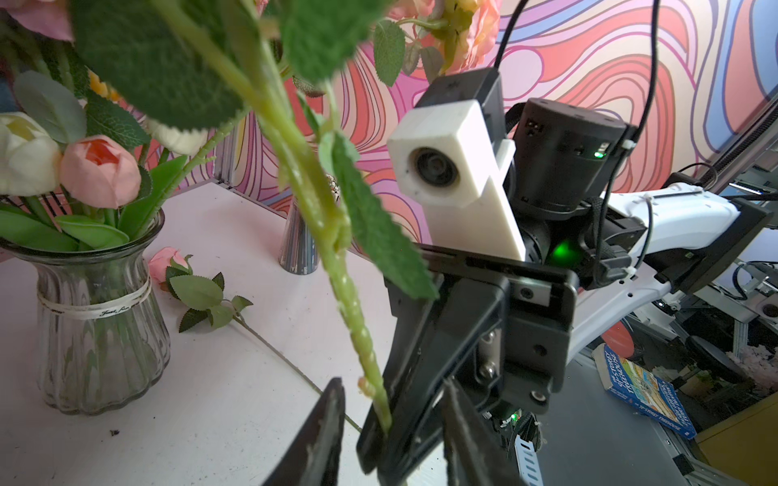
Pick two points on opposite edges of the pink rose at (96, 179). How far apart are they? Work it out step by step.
Physical size ≈ 3.9 cm
Edges: (82, 201), (119, 145)
Size in pixels = √((119 - 82)² + (201 - 145)²) = 67 px
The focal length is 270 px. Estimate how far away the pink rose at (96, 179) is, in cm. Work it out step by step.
Depth = focal length · physical size / size in pixels = 270 · 3.9 / 67 = 15.7 cm
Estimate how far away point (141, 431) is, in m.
0.29
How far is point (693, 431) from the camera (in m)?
0.64
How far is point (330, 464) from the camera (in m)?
0.08
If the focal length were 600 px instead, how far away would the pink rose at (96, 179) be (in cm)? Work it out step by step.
Depth = focal length · physical size / size in pixels = 600 · 3.9 / 67 = 34.9 cm
